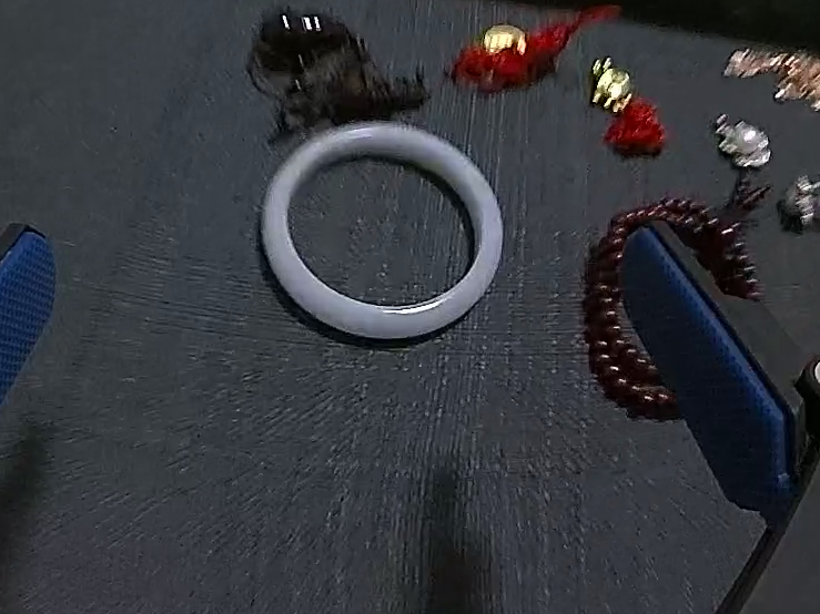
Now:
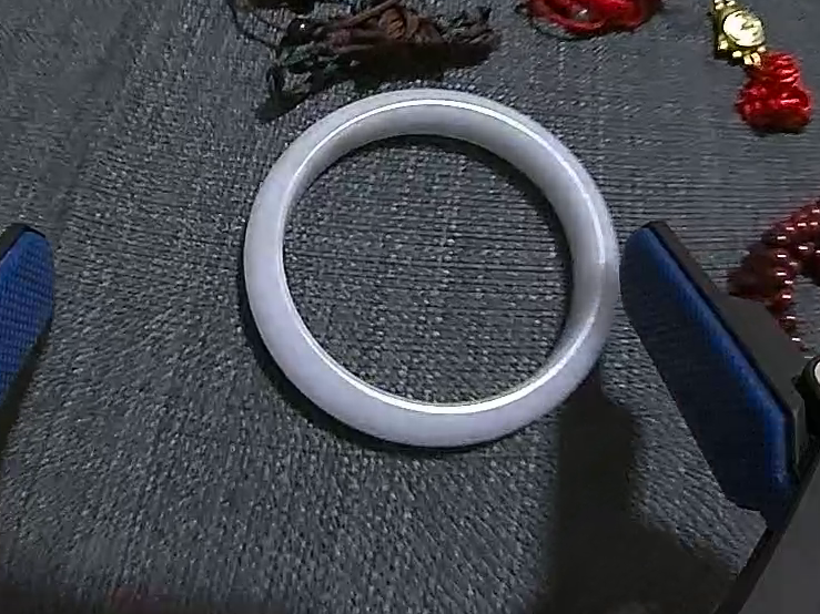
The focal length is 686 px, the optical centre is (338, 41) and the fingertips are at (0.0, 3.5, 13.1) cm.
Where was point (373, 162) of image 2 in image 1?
[343, 171]
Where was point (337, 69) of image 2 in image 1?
[320, 112]
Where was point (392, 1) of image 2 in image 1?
[357, 69]
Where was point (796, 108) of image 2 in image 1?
[651, 138]
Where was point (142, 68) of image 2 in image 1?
[189, 112]
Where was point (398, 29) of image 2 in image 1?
[361, 87]
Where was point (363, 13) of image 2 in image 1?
[338, 77]
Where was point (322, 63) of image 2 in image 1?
[310, 108]
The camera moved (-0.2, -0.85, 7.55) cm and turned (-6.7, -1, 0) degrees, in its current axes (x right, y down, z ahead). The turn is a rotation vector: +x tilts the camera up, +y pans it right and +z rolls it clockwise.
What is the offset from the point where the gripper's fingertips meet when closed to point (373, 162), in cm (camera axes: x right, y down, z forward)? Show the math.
In image 1: (343, 171)
Lens distortion: small
With the camera's turn undone = (343, 171) rotated by (6.7, 1, 0) degrees = (355, 89)
Disparity in y = 89 - 162 = -73 px
Pixels from centre = 89 - 41 = 48 px
Depth = (focal length · move down - pixels from centre · move ahead) / disparity = (686 · (-0.85) - 48 · 7.55) / (-73) = (-583.1 - 362.4) / (-73) = -945.5 / (-73) = 13.0 cm
Right of the camera = (x - centre x) · depth / focal length = (373 - 338) · 13.0 / 686 = 0.7 cm
Down from the camera = (y - centre y) · depth / focal length = (162 - 41) · 13.0 / 686 = 2.3 cm
From the fingertips = (right, down, depth) - fingertips = (0.7, 2.3, 13.0) - (0.0, 3.5, 13.1) = (0.7, -1.2, -0.1) cm
Between the fingers? maybe
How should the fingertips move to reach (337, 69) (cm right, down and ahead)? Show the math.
In image 1: (320, 112)
Lens distortion: small
With the camera's turn undone = (320, 112) rotated by (6.7, 1, 0) degrees = (332, 32)
Disparity in y = 32 - 69 = -37 px
Pixels from centre = 32 - 41 = -9 px
Depth = (focal length · move down - pixels from centre · move ahead) / disparity = (686 · (-0.85) - (-9) · 7.55) / (-37) = (-583.1 - (-67.95)) / (-37) = -515.15 / (-37) = 13.9 cm
Right of the camera = (x - centre x) · depth / focal length = (337 - 338) · 13.9 / 686 = 0.0 cm
Down from the camera = (y - centre y) · depth / focal length = (69 - 41) · 13.9 / 686 = 0.6 cm
From the fingertips = (right, down, depth) - fingertips = (0.0, 0.6, 13.9) - (0.0, 3.5, 13.1) = (0.0, -2.9, 0.8) cm
Between the fingers? no
